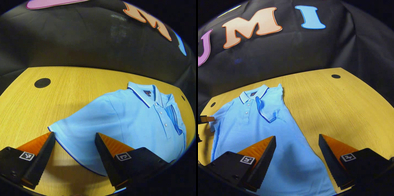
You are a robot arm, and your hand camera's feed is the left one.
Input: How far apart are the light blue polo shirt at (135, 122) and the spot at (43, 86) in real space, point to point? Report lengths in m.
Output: roughly 0.239 meters
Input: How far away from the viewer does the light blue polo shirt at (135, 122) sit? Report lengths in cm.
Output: roughly 17.0 centimeters
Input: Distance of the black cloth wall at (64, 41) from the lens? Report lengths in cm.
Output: roughly 22.6 centimeters
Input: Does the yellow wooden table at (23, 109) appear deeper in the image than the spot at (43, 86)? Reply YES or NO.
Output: NO
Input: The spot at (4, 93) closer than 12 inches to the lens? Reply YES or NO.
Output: YES
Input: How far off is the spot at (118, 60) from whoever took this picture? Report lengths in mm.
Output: roughly 315 millimeters
